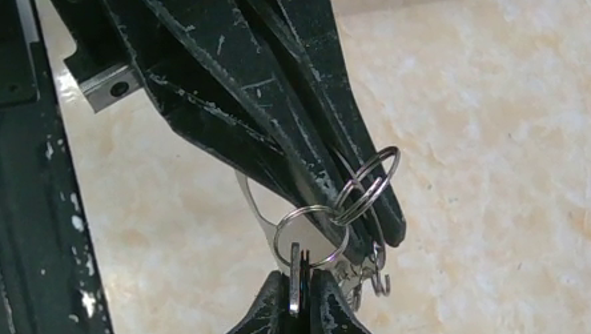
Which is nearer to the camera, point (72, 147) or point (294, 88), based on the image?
point (294, 88)

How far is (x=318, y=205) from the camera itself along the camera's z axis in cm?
14.9

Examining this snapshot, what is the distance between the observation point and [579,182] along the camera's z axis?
575 millimetres

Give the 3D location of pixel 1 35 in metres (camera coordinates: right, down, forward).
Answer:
(-0.222, -0.099, 0.449)

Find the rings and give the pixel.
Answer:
(368, 173)

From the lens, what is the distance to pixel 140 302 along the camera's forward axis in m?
0.434

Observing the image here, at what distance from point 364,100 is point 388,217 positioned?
38.5 cm

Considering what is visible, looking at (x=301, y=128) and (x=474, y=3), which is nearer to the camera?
(x=301, y=128)

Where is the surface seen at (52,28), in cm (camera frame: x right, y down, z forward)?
(-19.3, -10.9, 47.1)

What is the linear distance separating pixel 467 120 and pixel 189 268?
299 mm

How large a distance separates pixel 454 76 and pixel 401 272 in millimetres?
204

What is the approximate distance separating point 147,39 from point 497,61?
1.631 feet

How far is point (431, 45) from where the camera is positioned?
0.566 meters

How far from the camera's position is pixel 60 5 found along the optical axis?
154mm

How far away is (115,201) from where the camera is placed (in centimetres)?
44.8

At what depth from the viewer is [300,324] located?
0.108m

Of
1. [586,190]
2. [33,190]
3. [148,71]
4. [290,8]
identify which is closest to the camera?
[290,8]

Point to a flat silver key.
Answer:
(293, 254)

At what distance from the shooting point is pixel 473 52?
57.9 cm
